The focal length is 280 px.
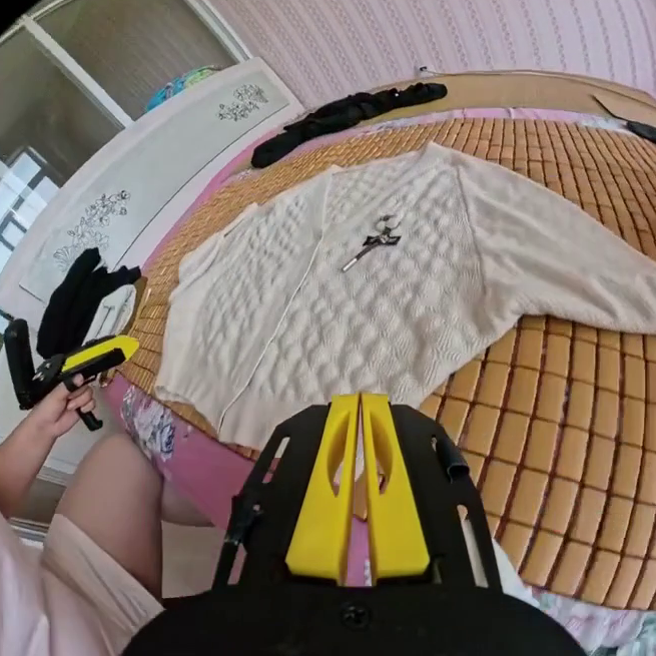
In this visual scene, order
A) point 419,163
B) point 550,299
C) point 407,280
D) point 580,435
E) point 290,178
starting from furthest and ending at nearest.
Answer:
point 290,178, point 419,163, point 407,280, point 550,299, point 580,435

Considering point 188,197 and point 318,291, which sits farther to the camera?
point 188,197

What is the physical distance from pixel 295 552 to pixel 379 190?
457mm

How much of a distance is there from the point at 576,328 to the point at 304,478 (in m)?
0.23

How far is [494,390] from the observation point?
0.18 meters

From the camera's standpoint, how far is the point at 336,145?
27.04 inches

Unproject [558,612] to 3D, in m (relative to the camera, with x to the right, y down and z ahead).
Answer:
(0.143, 0.165, 0.070)

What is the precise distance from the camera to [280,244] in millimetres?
432

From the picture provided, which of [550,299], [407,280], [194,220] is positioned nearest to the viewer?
[550,299]

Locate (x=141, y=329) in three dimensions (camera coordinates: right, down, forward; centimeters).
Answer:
(-44.8, -2.0, 60.5)

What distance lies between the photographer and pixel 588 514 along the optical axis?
97 mm

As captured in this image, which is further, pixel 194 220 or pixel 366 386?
pixel 194 220

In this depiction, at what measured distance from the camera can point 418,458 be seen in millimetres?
76

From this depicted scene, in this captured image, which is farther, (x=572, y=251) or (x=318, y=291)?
(x=318, y=291)

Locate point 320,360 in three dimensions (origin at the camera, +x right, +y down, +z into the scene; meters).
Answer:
(-0.007, 0.029, 0.258)

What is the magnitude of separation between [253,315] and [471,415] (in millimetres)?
272

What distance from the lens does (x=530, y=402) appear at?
0.16m

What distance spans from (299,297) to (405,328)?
0.14 meters

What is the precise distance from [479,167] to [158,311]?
666mm

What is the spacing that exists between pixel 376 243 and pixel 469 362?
0.19m

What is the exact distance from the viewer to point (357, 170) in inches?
19.79

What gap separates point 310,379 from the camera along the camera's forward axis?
0.25 meters

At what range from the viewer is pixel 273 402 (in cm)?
25.9
